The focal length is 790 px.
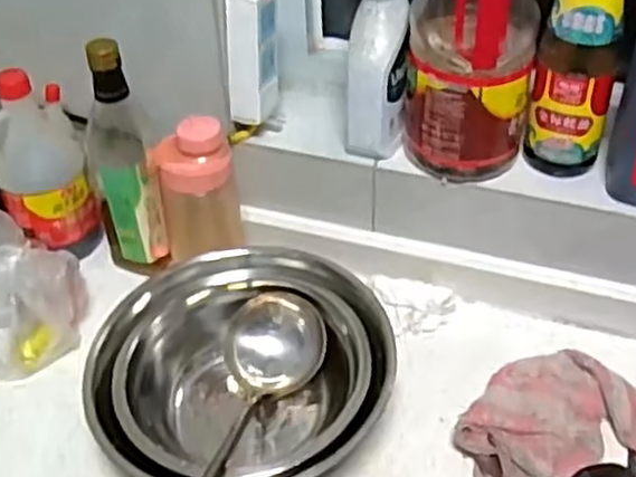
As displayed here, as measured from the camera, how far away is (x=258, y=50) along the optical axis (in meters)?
0.722

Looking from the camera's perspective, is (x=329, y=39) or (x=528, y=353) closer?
(x=528, y=353)

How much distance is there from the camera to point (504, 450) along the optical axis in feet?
2.168

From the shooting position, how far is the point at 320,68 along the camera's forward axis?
84.4 centimetres

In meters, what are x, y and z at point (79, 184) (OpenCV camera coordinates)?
(-0.235, -0.055, 0.807)

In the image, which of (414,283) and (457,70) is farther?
(414,283)

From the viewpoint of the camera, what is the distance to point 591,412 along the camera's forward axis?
0.677 metres

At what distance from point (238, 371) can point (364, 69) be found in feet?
0.960

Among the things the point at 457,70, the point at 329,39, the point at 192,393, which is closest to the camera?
the point at 457,70

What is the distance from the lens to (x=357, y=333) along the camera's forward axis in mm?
701

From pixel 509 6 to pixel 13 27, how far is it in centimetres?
54.9

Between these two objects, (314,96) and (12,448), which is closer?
(12,448)

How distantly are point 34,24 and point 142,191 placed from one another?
257mm

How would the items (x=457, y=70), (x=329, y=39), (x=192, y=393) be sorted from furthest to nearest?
(x=329, y=39)
(x=192, y=393)
(x=457, y=70)

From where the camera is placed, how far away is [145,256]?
2.707 feet

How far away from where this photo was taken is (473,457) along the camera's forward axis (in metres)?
0.663

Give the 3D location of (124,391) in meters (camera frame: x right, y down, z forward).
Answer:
(-0.152, 0.120, 0.659)

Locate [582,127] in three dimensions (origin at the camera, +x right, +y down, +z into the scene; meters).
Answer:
(0.237, -0.098, 0.687)

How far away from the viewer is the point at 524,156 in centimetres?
74.9

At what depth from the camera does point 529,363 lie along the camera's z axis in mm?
721

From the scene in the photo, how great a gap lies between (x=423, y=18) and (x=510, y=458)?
373 millimetres

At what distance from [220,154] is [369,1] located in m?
0.192

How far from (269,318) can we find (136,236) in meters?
0.169
